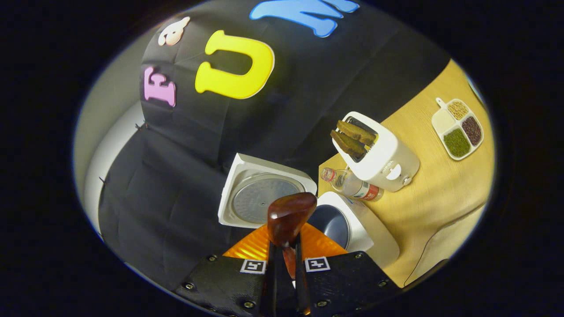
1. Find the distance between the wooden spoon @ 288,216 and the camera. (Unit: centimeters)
8.0 cm or so.
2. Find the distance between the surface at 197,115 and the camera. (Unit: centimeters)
55.2 cm or so.
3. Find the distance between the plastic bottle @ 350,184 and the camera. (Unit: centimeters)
28.1 cm or so.
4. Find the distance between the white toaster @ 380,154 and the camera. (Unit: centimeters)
21.8 cm or so.
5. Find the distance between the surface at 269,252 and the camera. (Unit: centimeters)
8.2 cm or so.
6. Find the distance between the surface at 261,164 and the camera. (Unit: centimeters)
26.8 cm or so.
